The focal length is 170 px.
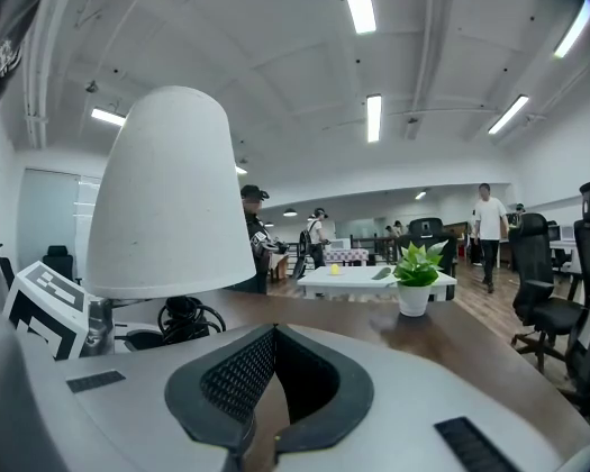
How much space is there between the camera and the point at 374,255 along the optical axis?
15.054 ft

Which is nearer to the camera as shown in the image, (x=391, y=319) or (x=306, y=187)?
(x=391, y=319)

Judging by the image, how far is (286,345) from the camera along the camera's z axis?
9.1 cm

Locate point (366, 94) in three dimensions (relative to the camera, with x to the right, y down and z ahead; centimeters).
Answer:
(138.8, -262.5, 255.6)

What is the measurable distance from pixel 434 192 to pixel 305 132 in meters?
4.068

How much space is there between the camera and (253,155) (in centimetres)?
456.2

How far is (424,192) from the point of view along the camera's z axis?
4362mm

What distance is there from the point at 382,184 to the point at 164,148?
4828mm

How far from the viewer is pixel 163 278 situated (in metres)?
0.080

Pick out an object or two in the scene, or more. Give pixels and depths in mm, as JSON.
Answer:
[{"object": "shade", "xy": [170, 198], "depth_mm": 91}]

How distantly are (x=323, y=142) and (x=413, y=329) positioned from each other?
462.8 centimetres

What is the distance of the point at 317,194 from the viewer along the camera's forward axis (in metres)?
4.660

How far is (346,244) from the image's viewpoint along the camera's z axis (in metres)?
3.394

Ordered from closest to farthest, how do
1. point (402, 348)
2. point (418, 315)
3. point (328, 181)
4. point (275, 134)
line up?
1. point (402, 348)
2. point (418, 315)
3. point (275, 134)
4. point (328, 181)

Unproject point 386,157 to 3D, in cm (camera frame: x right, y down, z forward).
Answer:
(237.7, -201.2, 396.0)

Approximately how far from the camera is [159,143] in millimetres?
89

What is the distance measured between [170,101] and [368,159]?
4.878 meters

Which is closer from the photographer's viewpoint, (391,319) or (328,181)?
(391,319)
